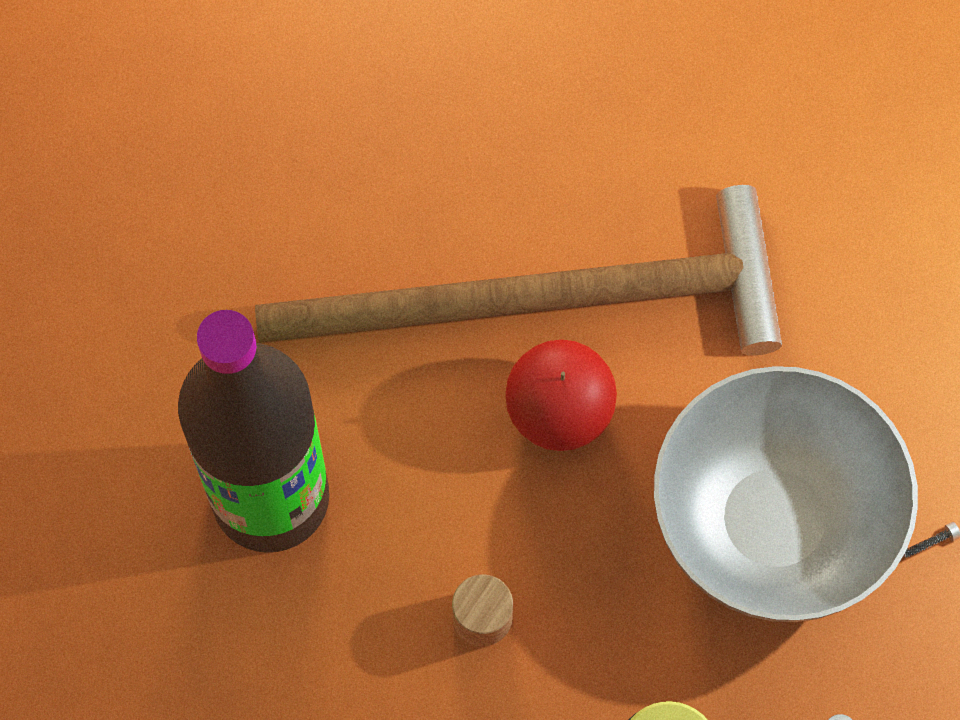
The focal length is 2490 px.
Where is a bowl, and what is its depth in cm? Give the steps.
Position in the image: (785, 494)
Edges: (663, 534), (908, 452)
Size in the image = sqrt((908 - 663)^2 + (534 - 452)^2) = 258 px
Actual size: about 16.0 cm
Distance = focal length * actual size / size in the image = 2490 * 16.0 / 258 = 154.4 cm
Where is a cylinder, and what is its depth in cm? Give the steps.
Position in the image: (482, 610)
Edges: (482, 574), (482, 645)
Size in the image = 645 - 574 = 71 px
Actual size: about 4.5 cm
Distance = focal length * actual size / size in the image = 2490 * 4.5 / 71 = 157.8 cm
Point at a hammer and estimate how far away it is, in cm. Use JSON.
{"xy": [563, 290], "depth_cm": 161.9}
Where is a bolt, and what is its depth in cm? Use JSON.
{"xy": [935, 539], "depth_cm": 158.1}
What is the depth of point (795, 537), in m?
1.586
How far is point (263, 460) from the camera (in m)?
1.409
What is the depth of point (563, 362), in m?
1.561
